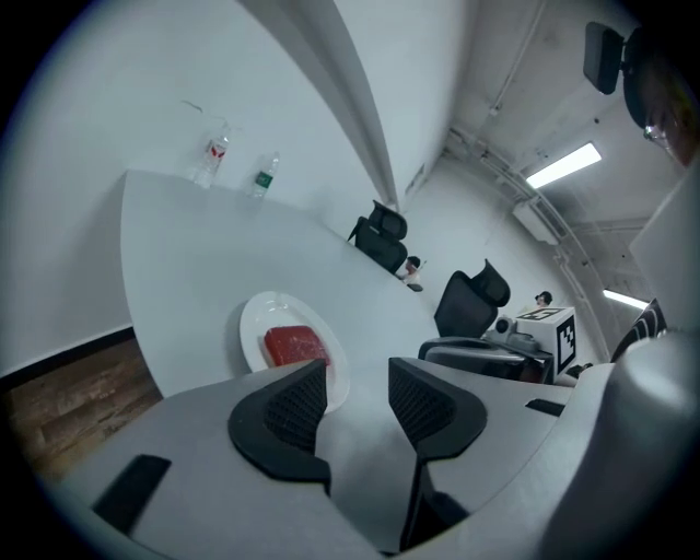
[INFO] camera range to the meat: 17 cm
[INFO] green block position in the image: can't see any green block
